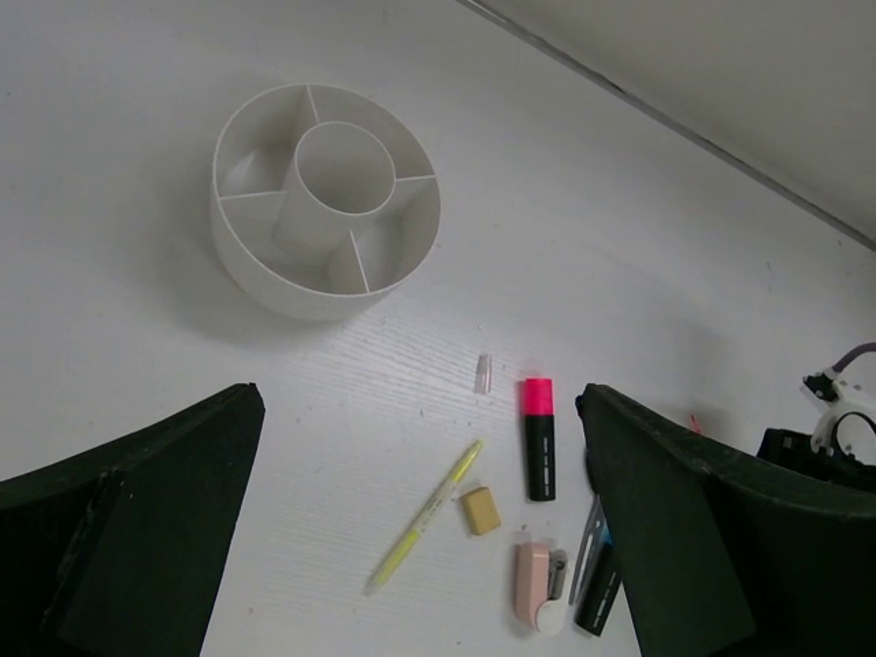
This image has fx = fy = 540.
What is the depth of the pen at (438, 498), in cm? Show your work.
Real span ≈ 14.5 cm
Edges: (367, 594), (482, 441)
Apparent span = √((482 − 367)² + (594 − 441)²) = 191 px
Distance from the camera = focal length × real span / apparent span = 540 × 14.5 / 191 = 41.0 cm
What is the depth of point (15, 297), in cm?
33.6
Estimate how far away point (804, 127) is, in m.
0.645
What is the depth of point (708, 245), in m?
0.629
